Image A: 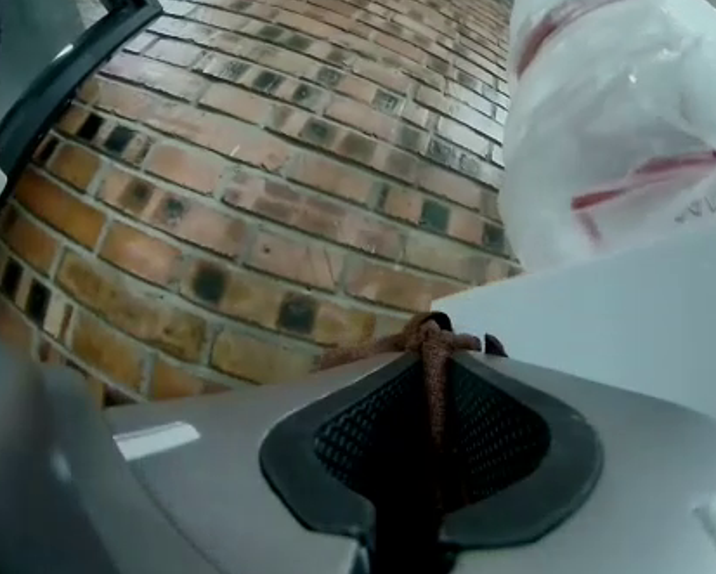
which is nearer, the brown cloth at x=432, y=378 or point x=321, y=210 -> The brown cloth at x=432, y=378
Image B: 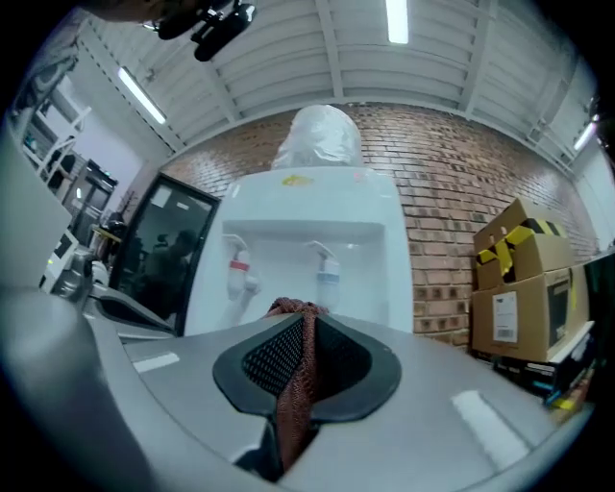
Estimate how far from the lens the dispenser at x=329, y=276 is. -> About 5.4 in
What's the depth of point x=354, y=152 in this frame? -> About 13.5 in
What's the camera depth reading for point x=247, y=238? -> About 9.1 in
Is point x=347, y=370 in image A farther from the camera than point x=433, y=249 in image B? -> No
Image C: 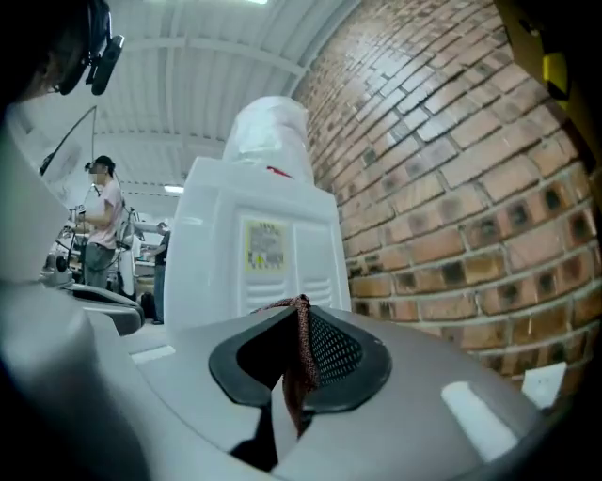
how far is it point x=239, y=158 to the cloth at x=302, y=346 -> About 14.2 in
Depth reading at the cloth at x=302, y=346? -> About 3.8 in
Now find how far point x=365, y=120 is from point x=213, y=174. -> About 19.9 in
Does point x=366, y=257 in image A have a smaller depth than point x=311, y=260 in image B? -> No
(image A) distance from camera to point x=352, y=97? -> About 14.4 in
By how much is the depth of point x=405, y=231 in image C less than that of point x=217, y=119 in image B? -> 55.4 in
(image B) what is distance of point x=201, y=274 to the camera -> About 7.5 in
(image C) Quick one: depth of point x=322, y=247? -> About 9.7 in
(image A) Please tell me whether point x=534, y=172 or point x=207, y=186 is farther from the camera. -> Point x=207, y=186
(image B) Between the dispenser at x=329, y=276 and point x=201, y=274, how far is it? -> About 7.6 in
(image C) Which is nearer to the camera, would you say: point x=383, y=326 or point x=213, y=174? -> Point x=383, y=326
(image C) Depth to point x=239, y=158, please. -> About 11.3 in
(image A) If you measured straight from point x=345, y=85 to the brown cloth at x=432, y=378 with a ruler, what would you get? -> About 17.9 in
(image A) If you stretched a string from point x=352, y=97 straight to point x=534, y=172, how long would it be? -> About 13.9 in
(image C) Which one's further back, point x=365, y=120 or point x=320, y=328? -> Point x=365, y=120
